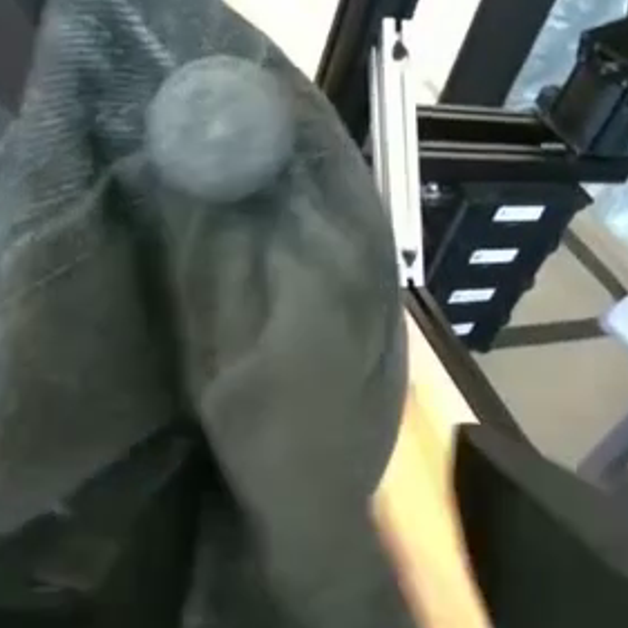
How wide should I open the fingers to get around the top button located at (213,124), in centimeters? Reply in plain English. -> In reality, the top button located at (213,124) is 1.9cm wide.
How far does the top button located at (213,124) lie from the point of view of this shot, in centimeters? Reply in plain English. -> The top button located at (213,124) lies at roughly 8.9cm from the camera.
